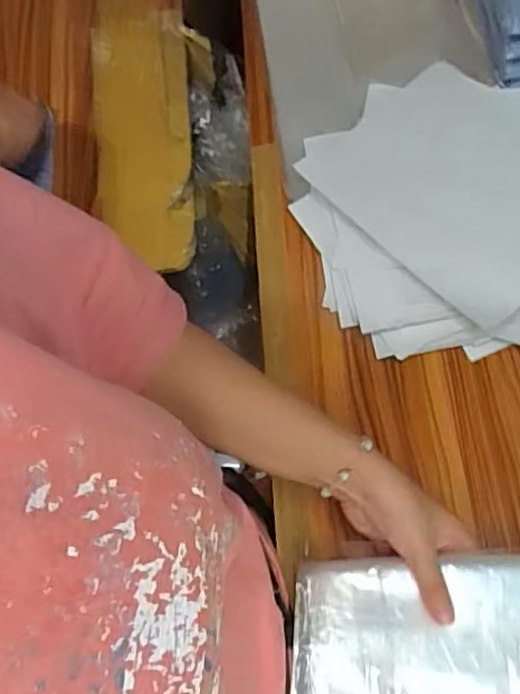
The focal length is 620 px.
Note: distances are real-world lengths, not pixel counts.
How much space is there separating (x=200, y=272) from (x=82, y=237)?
1.564ft

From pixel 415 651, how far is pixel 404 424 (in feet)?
0.658

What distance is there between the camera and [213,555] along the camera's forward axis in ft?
0.791

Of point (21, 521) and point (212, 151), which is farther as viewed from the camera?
point (212, 151)

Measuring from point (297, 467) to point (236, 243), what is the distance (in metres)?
0.426

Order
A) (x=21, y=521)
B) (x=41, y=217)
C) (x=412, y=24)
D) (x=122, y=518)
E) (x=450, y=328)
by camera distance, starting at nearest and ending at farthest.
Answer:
(x=21, y=521)
(x=122, y=518)
(x=41, y=217)
(x=450, y=328)
(x=412, y=24)

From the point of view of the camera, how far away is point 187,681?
0.217 m

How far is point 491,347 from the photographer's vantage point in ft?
1.767

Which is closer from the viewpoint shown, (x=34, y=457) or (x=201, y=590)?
(x=34, y=457)

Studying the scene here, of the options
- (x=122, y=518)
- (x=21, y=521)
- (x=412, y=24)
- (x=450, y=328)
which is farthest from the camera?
(x=412, y=24)

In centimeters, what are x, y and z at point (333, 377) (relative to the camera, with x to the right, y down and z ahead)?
(6.9, 3.0, 56.6)

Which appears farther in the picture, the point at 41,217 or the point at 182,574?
the point at 41,217

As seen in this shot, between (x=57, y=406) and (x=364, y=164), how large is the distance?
1.584 ft

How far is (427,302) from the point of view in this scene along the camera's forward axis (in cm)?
54.7

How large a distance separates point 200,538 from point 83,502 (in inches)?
1.94

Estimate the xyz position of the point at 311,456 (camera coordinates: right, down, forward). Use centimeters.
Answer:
(3.6, 7.5, 40.7)

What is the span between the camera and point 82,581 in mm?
199

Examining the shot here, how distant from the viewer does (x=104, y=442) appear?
22.1cm

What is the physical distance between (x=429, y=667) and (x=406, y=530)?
0.296ft

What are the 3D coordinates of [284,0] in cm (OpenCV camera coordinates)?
(3.8, -43.7, 83.6)

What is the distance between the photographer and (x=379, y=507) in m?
0.412

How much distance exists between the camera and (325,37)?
815mm

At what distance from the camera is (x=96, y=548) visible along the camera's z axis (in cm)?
20.5
